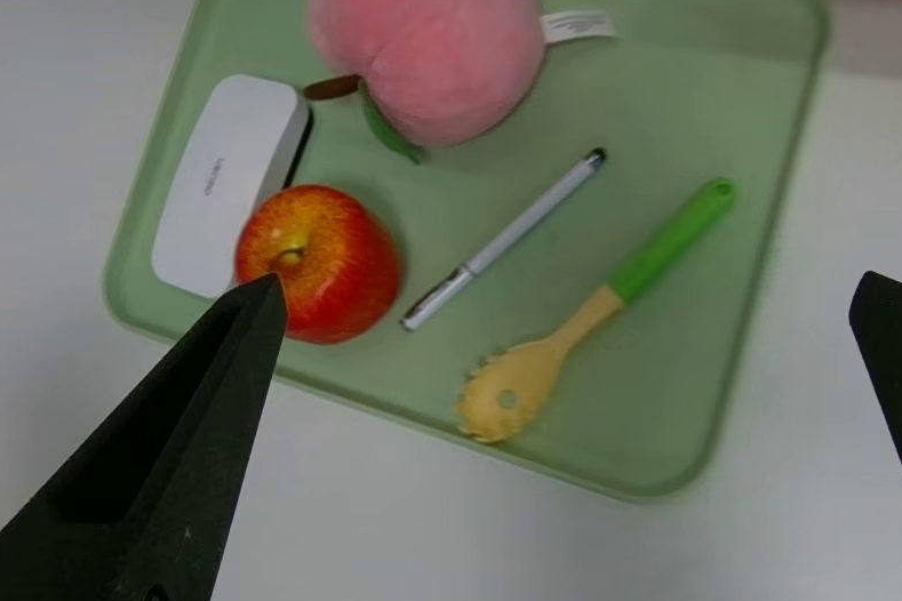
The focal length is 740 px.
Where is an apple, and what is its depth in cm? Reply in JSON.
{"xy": [319, 261], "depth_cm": 34.9}
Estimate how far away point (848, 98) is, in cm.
35.5
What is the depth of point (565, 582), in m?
0.358
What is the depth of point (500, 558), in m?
0.369
